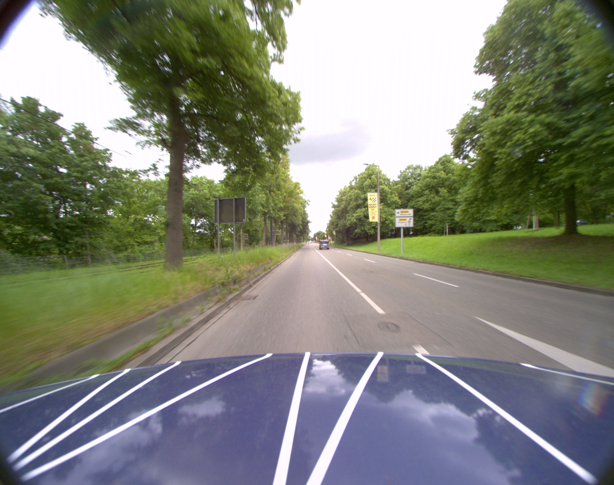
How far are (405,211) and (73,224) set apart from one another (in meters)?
28.2

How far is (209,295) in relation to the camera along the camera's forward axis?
5307 mm

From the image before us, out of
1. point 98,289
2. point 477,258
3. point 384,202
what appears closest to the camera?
point 98,289

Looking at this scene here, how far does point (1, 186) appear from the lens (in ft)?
45.5

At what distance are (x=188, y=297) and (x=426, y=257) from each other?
15.0 m

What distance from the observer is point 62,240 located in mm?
16745

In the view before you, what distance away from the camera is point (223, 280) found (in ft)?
21.5

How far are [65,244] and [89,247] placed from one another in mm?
2040

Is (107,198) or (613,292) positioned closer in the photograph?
(613,292)

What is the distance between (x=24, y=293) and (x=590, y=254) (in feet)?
57.6

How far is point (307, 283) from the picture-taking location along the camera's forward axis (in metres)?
8.82

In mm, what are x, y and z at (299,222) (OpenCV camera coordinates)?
(-1626, -4247, 41490)

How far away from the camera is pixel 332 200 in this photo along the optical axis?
6227cm

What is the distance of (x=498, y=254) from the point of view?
42.5ft

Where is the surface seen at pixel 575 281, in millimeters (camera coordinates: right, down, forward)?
(8339, 1138, 6741)

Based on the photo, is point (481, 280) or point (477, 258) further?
point (477, 258)

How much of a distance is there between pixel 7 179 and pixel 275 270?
21.6 m

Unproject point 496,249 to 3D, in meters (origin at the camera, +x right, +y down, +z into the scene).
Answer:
(12.26, 0.31, 14.02)

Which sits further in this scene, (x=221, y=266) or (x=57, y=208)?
(x=57, y=208)

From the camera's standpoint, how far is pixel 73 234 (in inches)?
656

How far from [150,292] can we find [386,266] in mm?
10986

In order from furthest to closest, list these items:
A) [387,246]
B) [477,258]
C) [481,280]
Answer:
1. [387,246]
2. [477,258]
3. [481,280]

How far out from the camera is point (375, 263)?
14.2m
